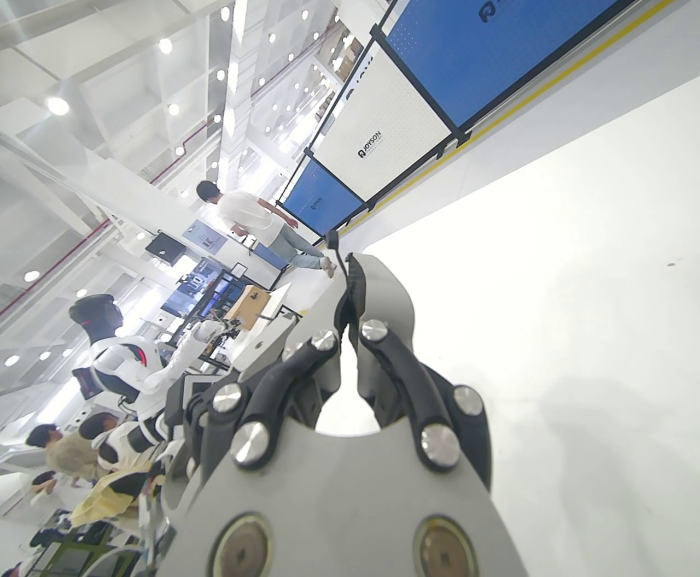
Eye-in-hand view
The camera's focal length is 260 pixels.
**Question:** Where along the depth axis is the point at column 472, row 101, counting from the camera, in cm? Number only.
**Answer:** 196

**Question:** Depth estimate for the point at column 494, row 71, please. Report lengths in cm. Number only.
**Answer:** 177

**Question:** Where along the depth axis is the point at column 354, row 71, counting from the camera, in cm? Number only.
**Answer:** 214

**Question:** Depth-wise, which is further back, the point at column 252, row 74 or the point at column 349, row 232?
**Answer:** point at column 252, row 74

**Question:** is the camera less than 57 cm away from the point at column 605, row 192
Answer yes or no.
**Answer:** yes

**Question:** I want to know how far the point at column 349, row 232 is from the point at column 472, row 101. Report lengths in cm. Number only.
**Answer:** 191

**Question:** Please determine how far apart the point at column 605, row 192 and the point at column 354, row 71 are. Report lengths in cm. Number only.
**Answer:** 254

